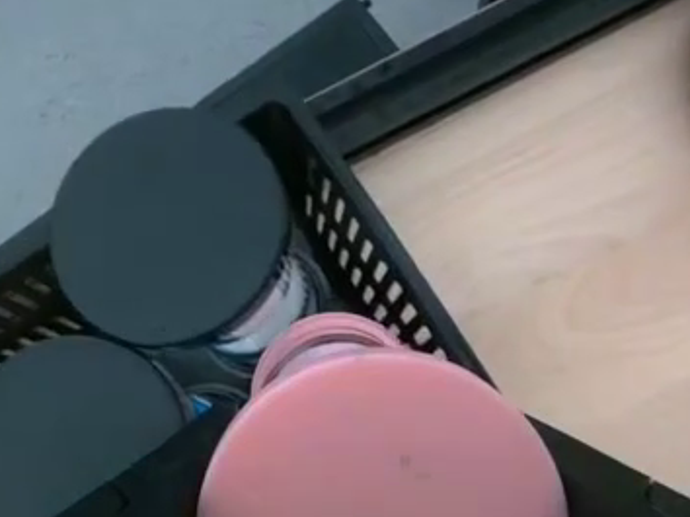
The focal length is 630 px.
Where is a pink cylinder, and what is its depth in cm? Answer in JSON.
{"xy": [383, 504], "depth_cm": 7.1}
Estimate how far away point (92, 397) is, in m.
0.115
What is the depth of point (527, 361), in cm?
20.2
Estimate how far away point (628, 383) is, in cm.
19.7
